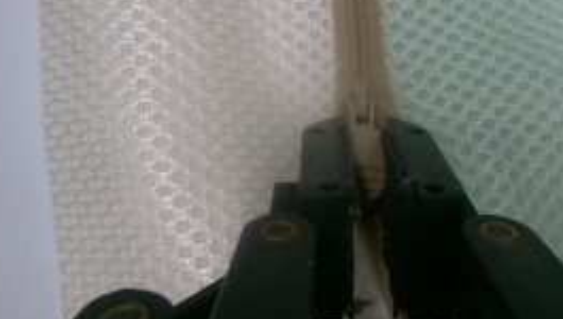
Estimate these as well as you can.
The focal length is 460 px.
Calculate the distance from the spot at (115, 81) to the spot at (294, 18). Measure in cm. 5.1 centimetres.
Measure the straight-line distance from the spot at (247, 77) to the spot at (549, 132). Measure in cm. 8.2 centimetres.
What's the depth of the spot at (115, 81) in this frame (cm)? 12.6 centimetres.
